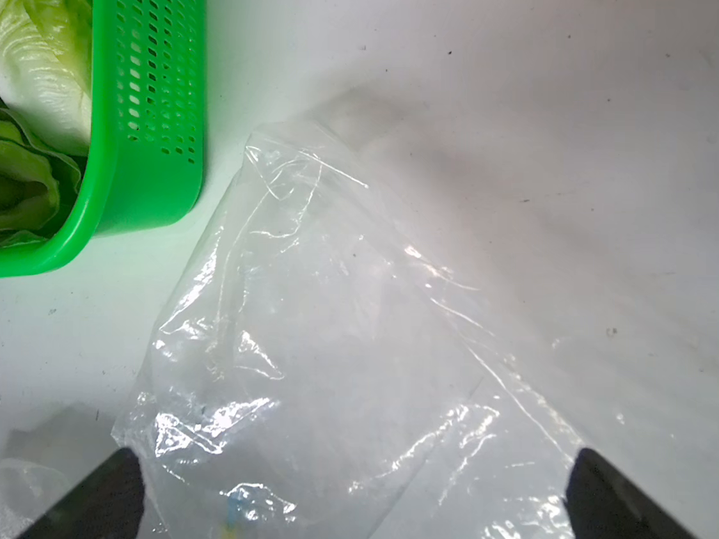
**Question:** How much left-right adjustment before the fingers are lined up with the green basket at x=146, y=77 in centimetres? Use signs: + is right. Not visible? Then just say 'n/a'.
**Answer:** -12.1

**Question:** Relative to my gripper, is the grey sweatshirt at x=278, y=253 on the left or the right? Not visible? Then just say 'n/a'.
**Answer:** n/a

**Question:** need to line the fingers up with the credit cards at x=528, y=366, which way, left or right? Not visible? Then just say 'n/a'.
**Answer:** n/a

